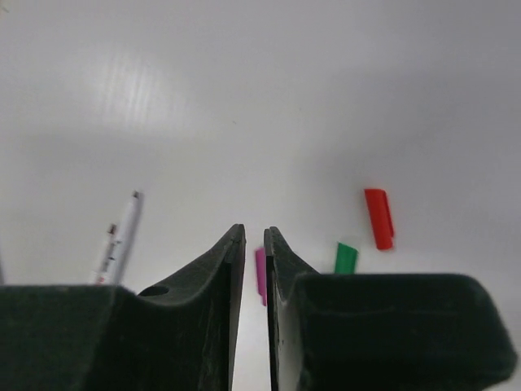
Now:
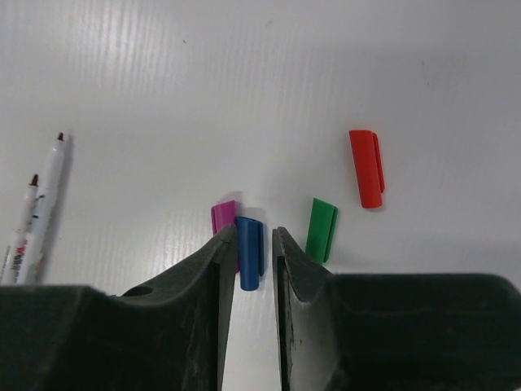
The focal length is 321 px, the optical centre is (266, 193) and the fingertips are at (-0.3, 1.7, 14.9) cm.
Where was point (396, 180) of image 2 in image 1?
[405, 228]
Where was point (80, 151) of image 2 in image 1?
[150, 206]
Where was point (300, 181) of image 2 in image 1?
[327, 228]
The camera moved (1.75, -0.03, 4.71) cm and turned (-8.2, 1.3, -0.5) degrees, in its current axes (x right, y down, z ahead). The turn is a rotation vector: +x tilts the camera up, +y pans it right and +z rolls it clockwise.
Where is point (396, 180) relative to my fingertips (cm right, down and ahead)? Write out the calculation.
In image 1: (405, 228)
Lens distortion: small
With the camera's turn undone = (405, 228) rotated by (8.2, -1.3, 0.5) degrees = (396, 183)
Disparity in y = 183 - 180 = 3 px, too small to triangulate
Depth ~ 17.3 cm
Right of the camera = (x - centre x) * depth / focal length = (396 - 266) * 17.3 / 321 = 7.0 cm
Down from the camera = (y - centre y) * depth / focal length = (180 - 193) * 17.3 / 321 = -0.7 cm
Offset = (right, down, depth) - fingertips = (7.0, -0.7, 17.3) - (-0.3, 1.7, 14.9) = (7.3, -2.4, 2.4) cm
Between the fingers? no
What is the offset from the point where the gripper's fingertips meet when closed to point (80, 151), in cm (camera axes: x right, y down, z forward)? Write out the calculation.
In image 1: (150, 206)
Lens distortion: small
With the camera's turn undone = (150, 206) rotated by (8.2, -1.3, 0.5) degrees = (141, 159)
Disparity in x = 141 - 80 = 61 px
Pixels from centre = 141 - 266 = -125 px
Depth = (focal length * move right - pixels from centre * move ahead) / disparity = (321 * 1.75 - (-125) * 4.71) / 61 = (561.75 - (-588.75)) / 61 = 1150.5 / 61 = 18.9 cm
Right of the camera ~ -11.1 cm
Down from the camera ~ -2.5 cm
Offset = (right, down, depth) - fingertips = (-11.1, -2.5, 18.9) - (-0.3, 1.7, 14.9) = (-10.8, -4.2, 4.0) cm
Between the fingers? no
